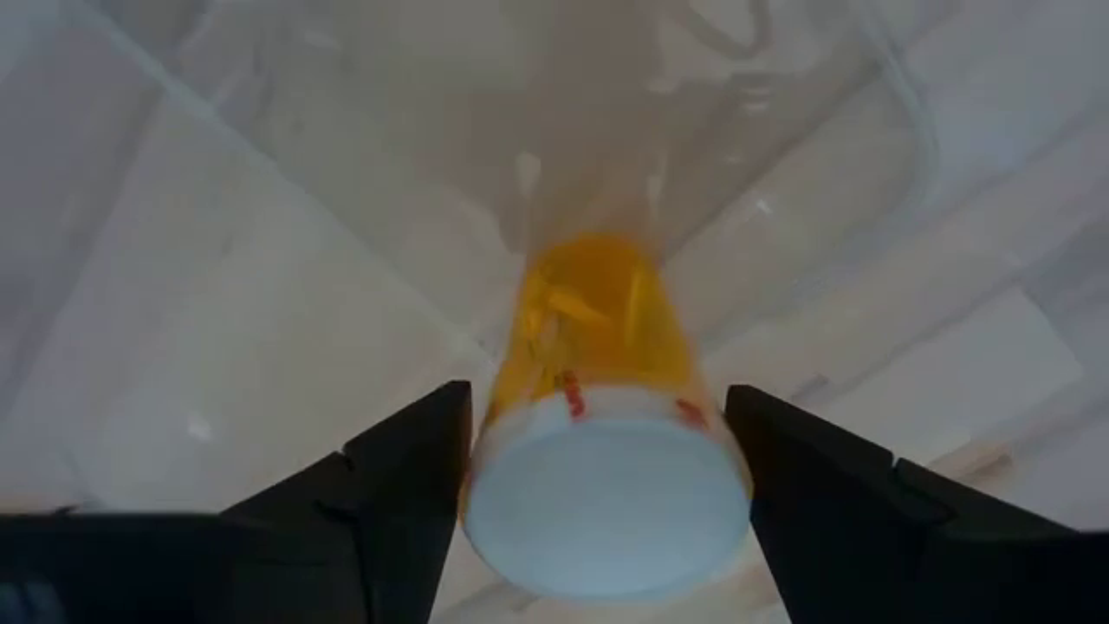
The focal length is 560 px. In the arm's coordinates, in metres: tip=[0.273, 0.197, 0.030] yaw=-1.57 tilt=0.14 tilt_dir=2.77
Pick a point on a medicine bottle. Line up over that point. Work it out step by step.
Medicine bottle: at (602, 435)
Spot straight below the gripper: (610, 416)
Offset right in the picture: about -0.002 m
Offset up in the picture: about 0.018 m (measured parallel to the ground, though from here the point appears below the landing spot)
Picture right, in the arm's axes = (cos(yaw), sin(yaw)) = (cos(-1.57), sin(-1.57)) = (0.001, -1.000)
Picture up, in the arm's axes = (-sin(yaw), cos(yaw)) = (1.000, 0.001)
Move = offset right * picture right + offset up * picture up = -0.002 * (0.001, -1.000) + 0.018 * (1.000, 0.001) = (0.018, 0.002) m
Target = tip + move = (0.273, 0.197) + (0.018, 0.002) = (0.291, 0.199) m
Distance to move = sqrt(0.018^2 + 0.002^2) = 0.018 m
Already lined up (within 0.02 m)? 0.018 < 0.02, so yes
